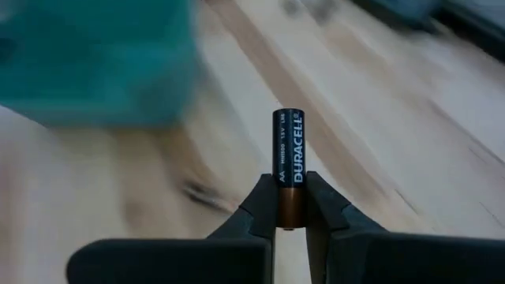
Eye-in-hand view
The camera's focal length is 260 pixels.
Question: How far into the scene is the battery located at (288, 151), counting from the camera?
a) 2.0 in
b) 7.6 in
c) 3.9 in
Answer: c

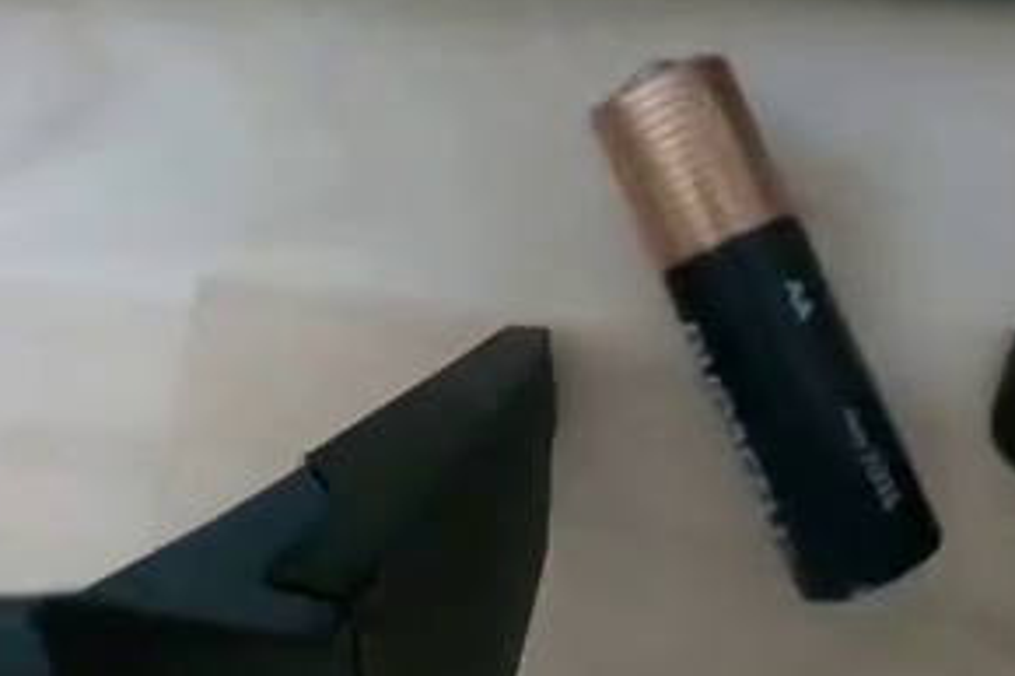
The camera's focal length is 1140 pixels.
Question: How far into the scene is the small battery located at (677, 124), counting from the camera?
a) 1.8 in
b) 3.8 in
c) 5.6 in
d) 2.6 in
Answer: b

